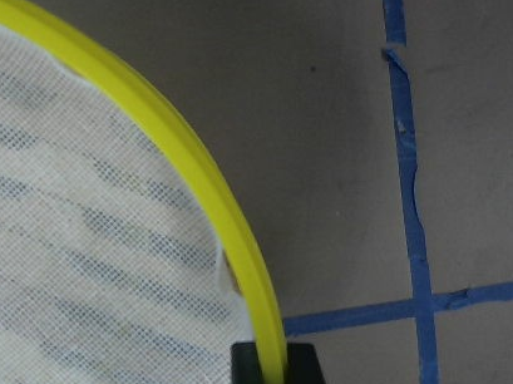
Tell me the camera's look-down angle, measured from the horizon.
79°

